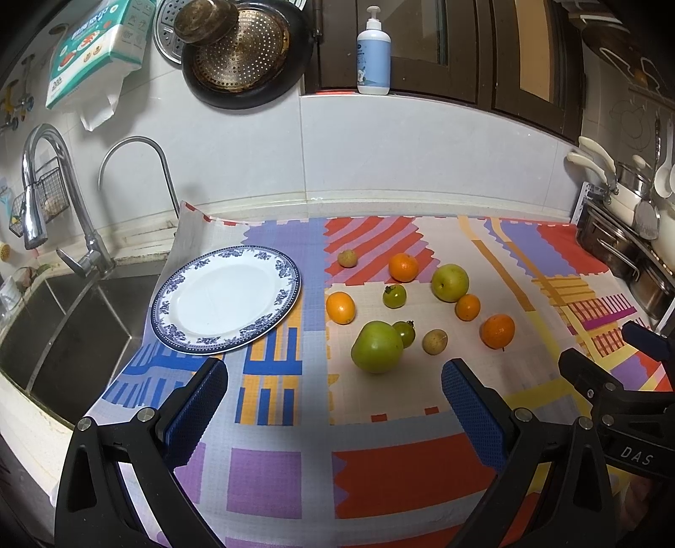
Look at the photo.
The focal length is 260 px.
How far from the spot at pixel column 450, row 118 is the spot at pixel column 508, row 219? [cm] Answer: 27.5 cm
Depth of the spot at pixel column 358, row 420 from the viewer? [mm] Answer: 209 mm
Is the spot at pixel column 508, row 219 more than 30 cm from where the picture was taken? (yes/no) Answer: Yes
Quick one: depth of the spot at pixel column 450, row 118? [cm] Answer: 37.6 cm
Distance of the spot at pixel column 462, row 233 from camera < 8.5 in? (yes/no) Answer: No
